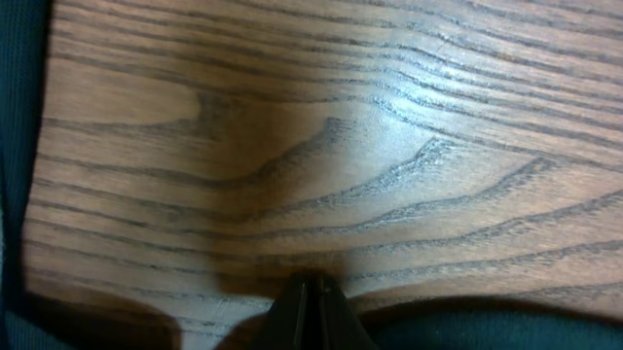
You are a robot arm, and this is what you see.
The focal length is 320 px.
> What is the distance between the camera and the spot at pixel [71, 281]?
roughly 9.7 cm
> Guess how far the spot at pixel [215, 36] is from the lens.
roughly 8.5 cm
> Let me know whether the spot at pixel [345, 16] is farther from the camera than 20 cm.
no
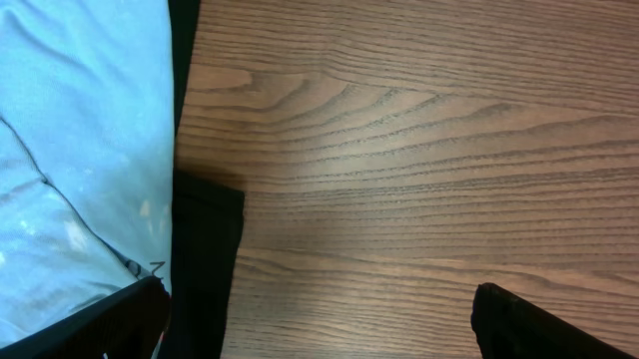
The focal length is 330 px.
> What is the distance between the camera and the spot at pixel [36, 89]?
roughly 19.9 cm
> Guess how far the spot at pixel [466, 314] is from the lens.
roughly 24.3 cm
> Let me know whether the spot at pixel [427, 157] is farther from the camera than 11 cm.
yes
